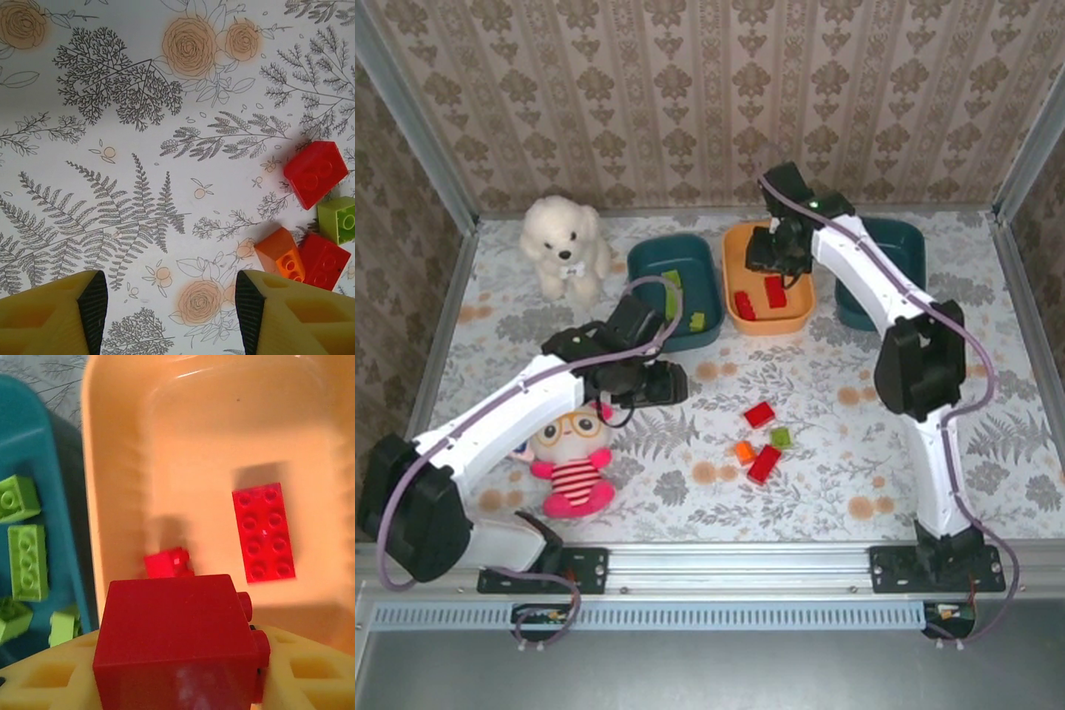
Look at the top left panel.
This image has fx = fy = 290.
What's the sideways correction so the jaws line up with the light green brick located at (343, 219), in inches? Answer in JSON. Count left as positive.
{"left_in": -6}
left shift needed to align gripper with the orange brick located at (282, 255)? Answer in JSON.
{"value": false}
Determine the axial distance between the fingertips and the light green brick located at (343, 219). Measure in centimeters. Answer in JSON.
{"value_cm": 13}
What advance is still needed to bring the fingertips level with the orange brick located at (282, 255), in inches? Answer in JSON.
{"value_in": 4}
